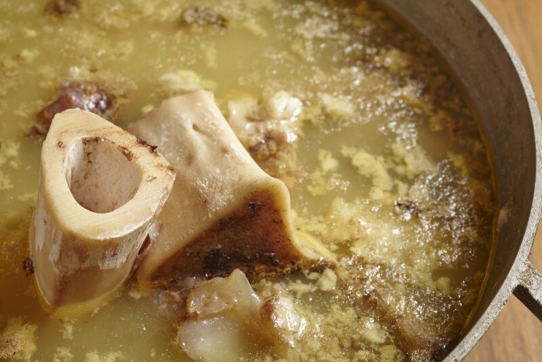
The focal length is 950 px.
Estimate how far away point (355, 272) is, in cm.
36.3
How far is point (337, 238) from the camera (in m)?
0.37
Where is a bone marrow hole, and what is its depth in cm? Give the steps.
Location: (101, 174)
Edge pixels: (70, 147), (129, 199)
Apparent size = √((129 - 70)² + (199 - 147)²) = 79 px
Physical size ≈ 2.8 cm
Distance from the camera = focal length · physical size / apparent size = 950 · 2.8 / 79 = 33.7 cm
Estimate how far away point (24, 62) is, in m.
0.41
